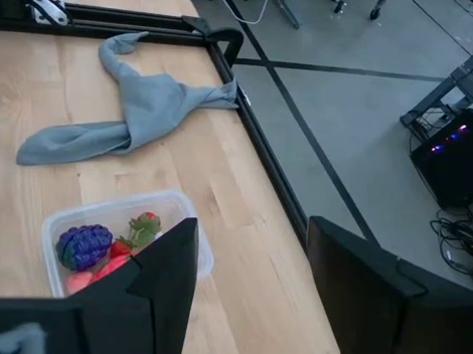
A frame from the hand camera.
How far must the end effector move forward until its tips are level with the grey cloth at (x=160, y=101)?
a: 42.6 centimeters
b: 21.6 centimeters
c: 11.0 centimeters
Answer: a: 42.6 centimeters
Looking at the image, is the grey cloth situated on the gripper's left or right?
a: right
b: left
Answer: b: left
